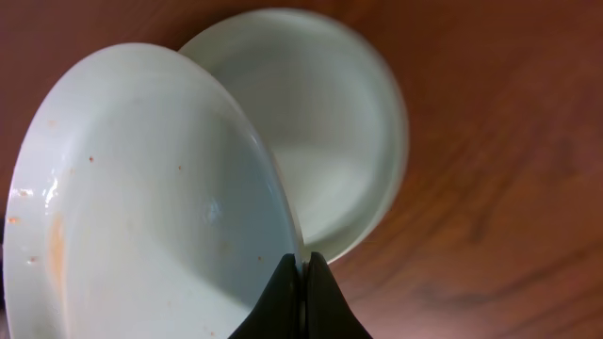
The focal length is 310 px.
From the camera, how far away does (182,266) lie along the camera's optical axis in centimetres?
13.2

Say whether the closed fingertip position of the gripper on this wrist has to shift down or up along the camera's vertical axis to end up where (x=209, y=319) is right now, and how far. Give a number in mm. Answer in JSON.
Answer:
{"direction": "down", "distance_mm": 28}

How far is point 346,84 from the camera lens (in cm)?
21.5

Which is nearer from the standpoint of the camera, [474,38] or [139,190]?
[139,190]

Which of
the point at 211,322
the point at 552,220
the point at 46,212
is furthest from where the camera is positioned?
the point at 552,220

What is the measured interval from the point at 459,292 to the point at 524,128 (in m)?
0.119

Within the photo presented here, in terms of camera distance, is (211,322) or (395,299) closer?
(211,322)

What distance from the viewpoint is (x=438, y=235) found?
20.7cm

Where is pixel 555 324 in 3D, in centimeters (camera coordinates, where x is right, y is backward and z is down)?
(16.4, -19.3, 10.0)

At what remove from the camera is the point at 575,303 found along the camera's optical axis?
0.193 metres

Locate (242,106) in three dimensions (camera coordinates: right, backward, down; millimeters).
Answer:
(-42, -229, -46)

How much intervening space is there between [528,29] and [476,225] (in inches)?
5.47

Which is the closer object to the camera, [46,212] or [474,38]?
[46,212]

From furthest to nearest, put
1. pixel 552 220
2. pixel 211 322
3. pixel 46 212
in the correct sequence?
pixel 552 220
pixel 46 212
pixel 211 322

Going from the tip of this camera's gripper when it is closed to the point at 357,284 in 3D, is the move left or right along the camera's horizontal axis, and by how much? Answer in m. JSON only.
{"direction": "right", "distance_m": 0.041}

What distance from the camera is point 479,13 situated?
0.212 m

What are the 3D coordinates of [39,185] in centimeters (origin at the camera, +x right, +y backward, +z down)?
(-13.0, -15.2, 0.9)

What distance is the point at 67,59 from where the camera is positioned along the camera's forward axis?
0.857ft

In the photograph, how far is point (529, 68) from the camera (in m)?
0.206

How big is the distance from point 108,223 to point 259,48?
6.02 inches

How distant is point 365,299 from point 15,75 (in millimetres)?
348

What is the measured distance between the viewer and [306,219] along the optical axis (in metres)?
0.215

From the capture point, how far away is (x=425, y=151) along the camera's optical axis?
212 mm

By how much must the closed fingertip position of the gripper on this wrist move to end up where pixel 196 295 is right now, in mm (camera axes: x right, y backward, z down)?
(-43, -35, 19)

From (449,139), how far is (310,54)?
11.4 cm

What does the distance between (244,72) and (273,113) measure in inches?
1.51

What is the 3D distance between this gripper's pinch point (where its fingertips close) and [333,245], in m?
0.116
